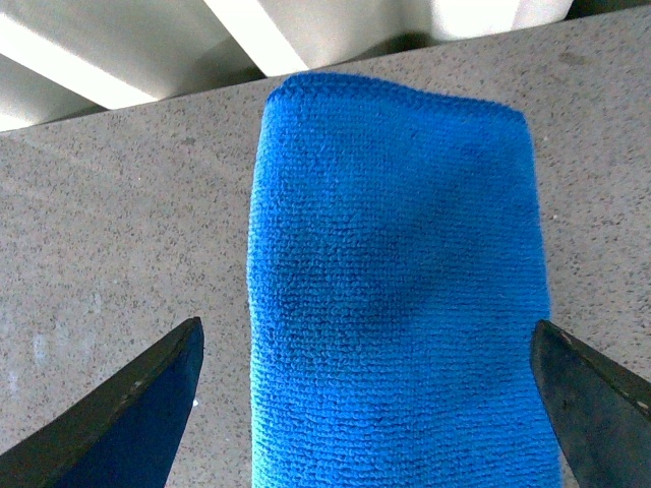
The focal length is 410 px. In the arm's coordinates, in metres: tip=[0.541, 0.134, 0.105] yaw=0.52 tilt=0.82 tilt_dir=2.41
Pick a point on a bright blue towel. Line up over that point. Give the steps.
Bright blue towel: at (399, 295)
Spot straight below the gripper: (381, 339)
Gap right in the picture ≈ 0.006 m
Gap up in the picture ≈ 0.015 m
Picture right, in the arm's axes = (cos(yaw), sin(yaw)) = (cos(0.52), sin(0.52)) = (0.868, 0.497)
Picture up, in the arm's axes = (-sin(yaw), cos(yaw)) = (-0.497, 0.868)
Move = gap right × picture right + gap up × picture up = 0.006 × (0.868, 0.497) + 0.015 × (-0.497, 0.868) = (-0.002, 0.016) m
New position = tip + move = (0.541, 0.134) + (-0.002, 0.016) = (0.539, 0.150) m
Distance to move = √((-0.002)² + 0.016²) = 0.016 m
Lined up before moving (within 0.02 m)? 0.016 < 0.02, so yes
